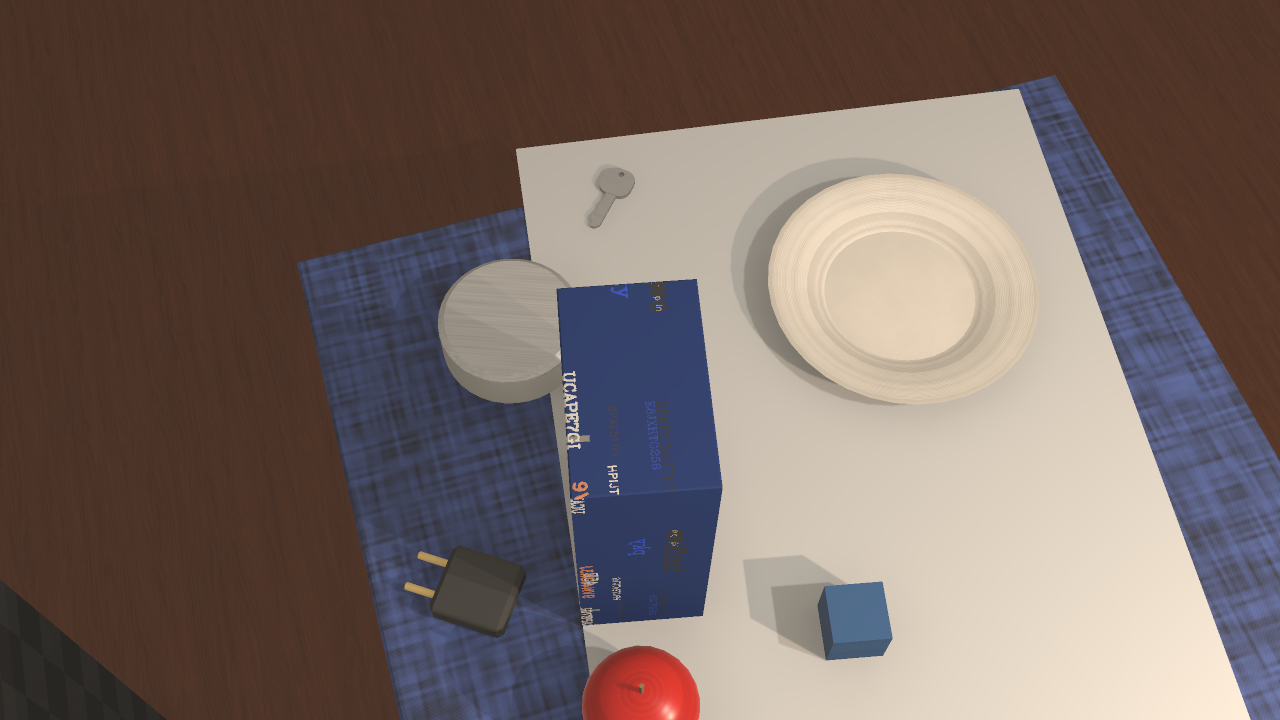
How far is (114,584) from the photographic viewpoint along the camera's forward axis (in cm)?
163.6

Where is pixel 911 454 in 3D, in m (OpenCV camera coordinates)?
(0.160, 0.056, 0.807)

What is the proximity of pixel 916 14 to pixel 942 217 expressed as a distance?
1297mm

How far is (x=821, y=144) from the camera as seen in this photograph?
3.004ft

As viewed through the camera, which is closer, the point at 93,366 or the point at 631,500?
the point at 631,500

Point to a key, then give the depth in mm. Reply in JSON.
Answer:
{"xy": [612, 191], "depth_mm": 892}

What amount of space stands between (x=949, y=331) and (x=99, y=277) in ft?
4.46

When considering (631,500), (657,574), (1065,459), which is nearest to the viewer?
(631,500)

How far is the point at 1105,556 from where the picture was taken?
2.552 feet

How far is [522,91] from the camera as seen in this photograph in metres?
2.00

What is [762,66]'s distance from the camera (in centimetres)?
202.6

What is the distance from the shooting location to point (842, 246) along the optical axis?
0.87m

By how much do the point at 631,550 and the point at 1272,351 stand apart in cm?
141.9

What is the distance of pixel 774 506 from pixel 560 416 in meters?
0.14

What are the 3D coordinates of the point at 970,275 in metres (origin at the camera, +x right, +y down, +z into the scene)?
(0.208, -0.053, 0.862)

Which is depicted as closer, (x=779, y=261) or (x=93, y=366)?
(x=779, y=261)

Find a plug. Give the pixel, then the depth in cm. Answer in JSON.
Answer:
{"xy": [474, 590], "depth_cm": 75.1}

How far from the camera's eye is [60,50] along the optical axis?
202.9 cm

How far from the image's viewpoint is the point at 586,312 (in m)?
0.64
